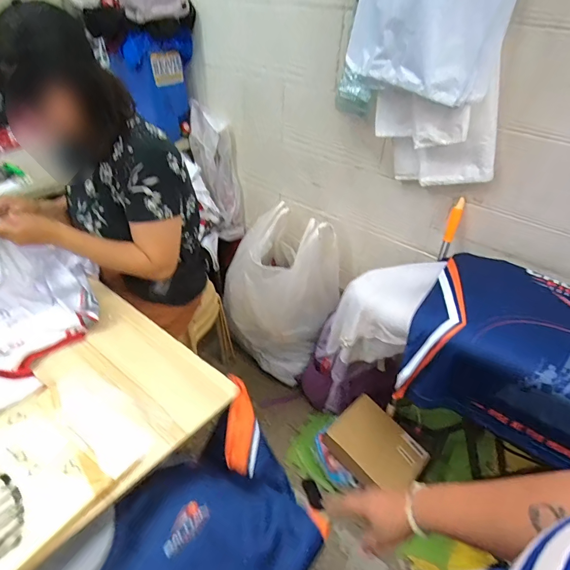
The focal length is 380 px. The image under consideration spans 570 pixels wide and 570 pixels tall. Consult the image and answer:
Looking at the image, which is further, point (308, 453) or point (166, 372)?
point (308, 453)

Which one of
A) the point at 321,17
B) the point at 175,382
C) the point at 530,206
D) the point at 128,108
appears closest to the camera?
the point at 175,382

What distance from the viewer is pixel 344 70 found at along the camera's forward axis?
106.8 cm

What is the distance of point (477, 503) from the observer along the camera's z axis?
0.394m

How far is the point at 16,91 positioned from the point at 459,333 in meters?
0.940

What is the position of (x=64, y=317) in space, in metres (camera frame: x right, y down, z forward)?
(-0.474, 0.069, 0.810)

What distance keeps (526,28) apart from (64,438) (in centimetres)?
120.7

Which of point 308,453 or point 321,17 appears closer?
point 321,17

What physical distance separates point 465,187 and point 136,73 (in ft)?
3.985

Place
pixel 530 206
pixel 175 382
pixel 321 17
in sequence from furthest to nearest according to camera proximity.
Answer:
pixel 321 17, pixel 530 206, pixel 175 382

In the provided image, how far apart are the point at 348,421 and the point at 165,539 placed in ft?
2.266

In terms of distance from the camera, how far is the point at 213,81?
4.696 ft

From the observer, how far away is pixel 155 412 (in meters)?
0.689

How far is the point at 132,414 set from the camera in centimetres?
67.9

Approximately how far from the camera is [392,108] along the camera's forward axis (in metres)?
1.032

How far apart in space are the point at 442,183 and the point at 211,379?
2.733 feet

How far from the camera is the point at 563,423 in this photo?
26.49 inches

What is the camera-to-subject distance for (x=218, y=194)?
1672mm

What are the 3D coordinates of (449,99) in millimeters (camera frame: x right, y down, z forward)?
(386, -436, 887)

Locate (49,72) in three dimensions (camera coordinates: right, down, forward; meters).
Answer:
(-0.431, -0.390, 0.692)

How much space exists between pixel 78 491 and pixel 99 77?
2.453 feet

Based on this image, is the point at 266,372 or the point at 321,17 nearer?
the point at 321,17

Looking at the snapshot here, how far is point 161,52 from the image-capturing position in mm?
1343
